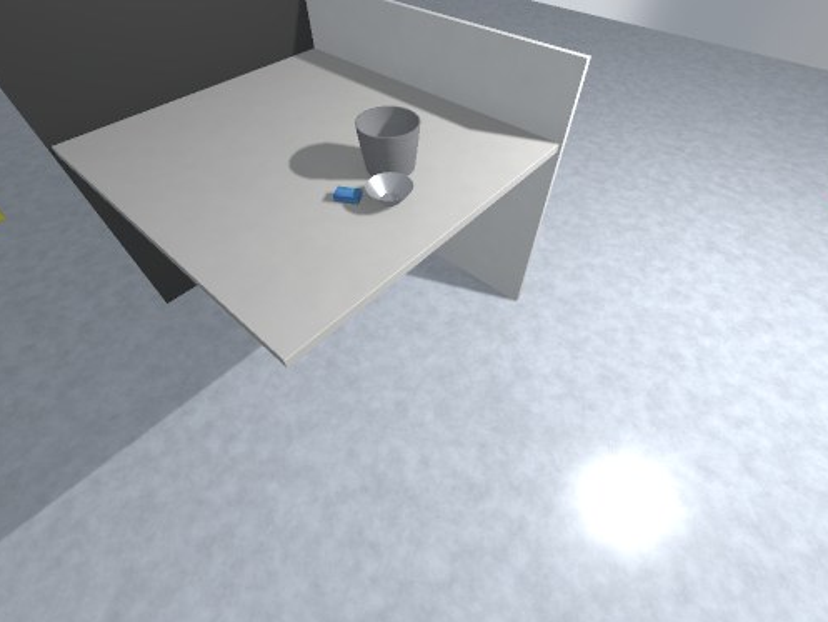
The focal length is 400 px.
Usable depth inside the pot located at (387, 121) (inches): 5.2
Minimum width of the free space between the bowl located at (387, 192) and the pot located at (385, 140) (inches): 1.0
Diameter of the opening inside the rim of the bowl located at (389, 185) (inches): 5.0
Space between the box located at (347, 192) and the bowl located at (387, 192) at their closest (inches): 1.1
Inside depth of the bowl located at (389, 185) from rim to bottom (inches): 1.7
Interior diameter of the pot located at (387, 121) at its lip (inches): 6.7
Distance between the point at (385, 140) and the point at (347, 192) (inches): 6.6
